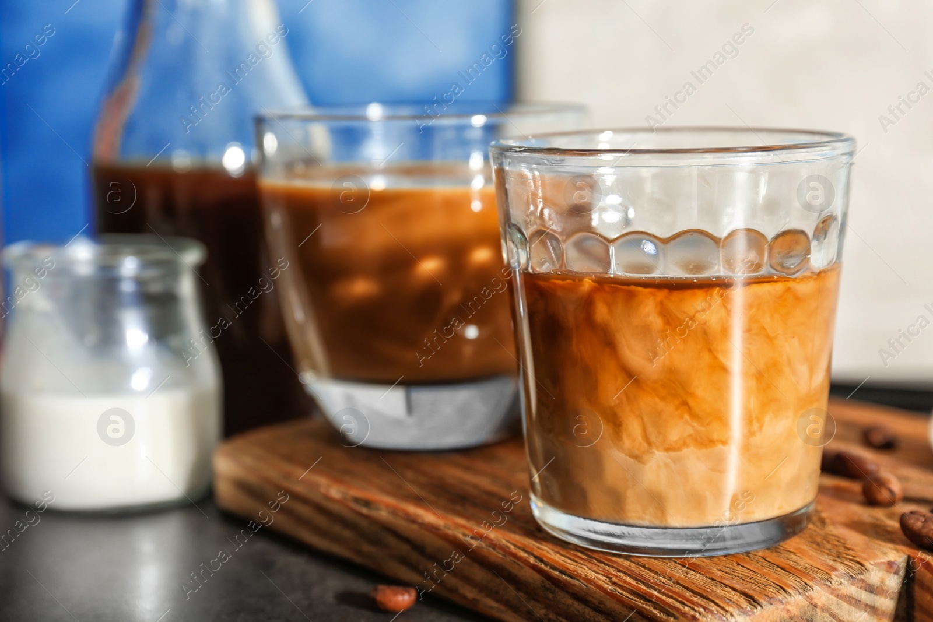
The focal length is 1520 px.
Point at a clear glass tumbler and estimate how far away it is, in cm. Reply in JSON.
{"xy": [674, 329], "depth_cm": 33.6}
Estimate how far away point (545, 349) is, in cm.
35.5
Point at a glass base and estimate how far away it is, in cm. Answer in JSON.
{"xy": [671, 536], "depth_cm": 34.5}
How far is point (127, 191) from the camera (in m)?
0.489
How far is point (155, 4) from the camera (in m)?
0.495
